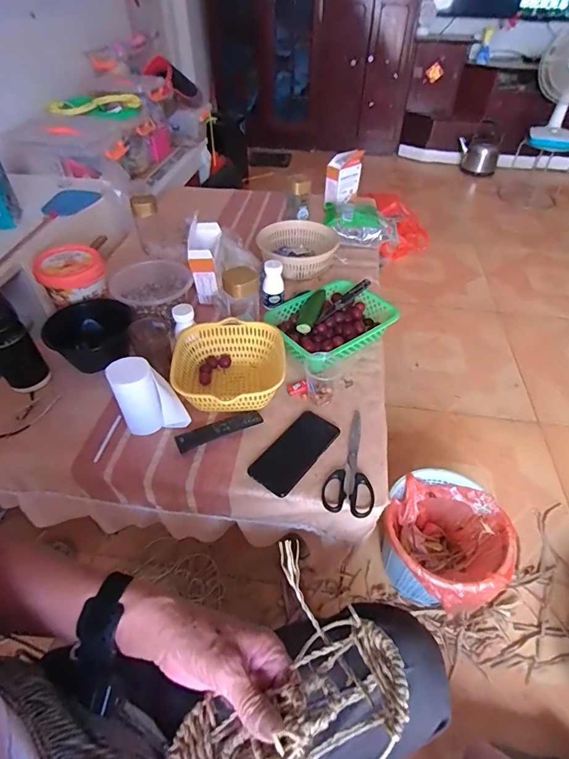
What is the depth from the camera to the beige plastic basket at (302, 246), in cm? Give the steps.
Edge pixels: (256, 244), (339, 244)
True size across the view ~ 22.2 cm
Size in pixels = 339 - 256 = 83 px
Focal length ~ 400 px
Distance = focal length * true size / size in pixels = 400 * 22.2 / 83 = 107.0 cm
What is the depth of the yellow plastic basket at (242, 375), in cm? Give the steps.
Edge pixels: (170, 367), (286, 366)
True size across the view ~ 21.7 cm
Size in pixels = sqrt((286 - 170)**2 + (367 - 366)**2) = 116 px
Distance = focal length * true size / size in pixels = 400 * 21.7 / 116 = 74.8 cm
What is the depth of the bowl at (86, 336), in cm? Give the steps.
Edge pixels: (40, 335), (129, 335)
True size across the view ~ 17.9 cm
Size in pixels = 129 - 40 = 89 px
Distance = focal length * true size / size in pixels = 400 * 17.9 / 89 = 80.4 cm
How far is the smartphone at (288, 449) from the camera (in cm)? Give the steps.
Edge pixels: (324, 418), (264, 487)
True size across the view ~ 15.1 cm
Size in pixels = sqrt((324 - 264)**2 + (487 - 418)**2) = 91 px
Distance = focal length * true size / size in pixels = 400 * 15.1 / 91 = 66.4 cm
